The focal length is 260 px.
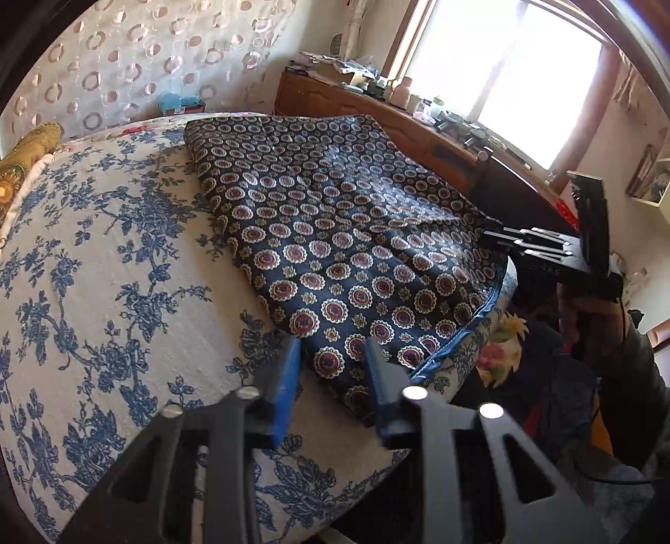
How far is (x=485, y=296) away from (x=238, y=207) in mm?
203

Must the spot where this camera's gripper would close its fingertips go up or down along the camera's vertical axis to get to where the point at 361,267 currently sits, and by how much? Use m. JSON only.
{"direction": "up", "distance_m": 0.042}

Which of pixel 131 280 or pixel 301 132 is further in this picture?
pixel 301 132

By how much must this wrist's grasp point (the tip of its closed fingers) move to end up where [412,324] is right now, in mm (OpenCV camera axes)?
(49, -6, 20)

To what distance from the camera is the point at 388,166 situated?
0.322 meters

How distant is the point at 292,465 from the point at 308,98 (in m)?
2.070

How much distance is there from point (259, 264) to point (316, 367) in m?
0.072

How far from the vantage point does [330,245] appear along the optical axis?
7.23 inches

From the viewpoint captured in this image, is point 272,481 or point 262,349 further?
point 262,349

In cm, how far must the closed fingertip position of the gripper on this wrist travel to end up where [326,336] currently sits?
0.6

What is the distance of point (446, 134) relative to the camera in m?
1.188

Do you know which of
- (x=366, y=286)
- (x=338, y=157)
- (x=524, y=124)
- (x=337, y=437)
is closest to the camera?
(x=337, y=437)

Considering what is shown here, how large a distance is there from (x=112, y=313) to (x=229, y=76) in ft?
7.013

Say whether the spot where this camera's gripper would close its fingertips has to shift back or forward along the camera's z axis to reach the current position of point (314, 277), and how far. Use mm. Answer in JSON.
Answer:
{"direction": "forward", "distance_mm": 29}

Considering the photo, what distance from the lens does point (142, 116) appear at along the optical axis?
1.190 metres

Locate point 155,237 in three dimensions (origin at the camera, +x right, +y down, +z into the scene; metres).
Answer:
(-0.134, -0.030, 0.159)

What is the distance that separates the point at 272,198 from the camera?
20.3 cm

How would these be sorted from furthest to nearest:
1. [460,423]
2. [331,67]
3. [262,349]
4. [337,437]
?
1. [331,67]
2. [262,349]
3. [337,437]
4. [460,423]

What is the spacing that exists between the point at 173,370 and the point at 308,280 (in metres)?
0.094

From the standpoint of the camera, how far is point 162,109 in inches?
47.55

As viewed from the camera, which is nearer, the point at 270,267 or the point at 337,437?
the point at 337,437

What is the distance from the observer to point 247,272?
0.520 feet

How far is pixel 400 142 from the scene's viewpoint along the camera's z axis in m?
1.259

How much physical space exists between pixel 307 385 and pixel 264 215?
4.85 inches

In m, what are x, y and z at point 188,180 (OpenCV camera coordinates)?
(-0.143, -0.096, 0.213)

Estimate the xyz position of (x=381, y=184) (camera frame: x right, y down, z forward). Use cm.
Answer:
(5.7, -11.0, 28.5)

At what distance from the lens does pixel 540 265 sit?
0.603ft
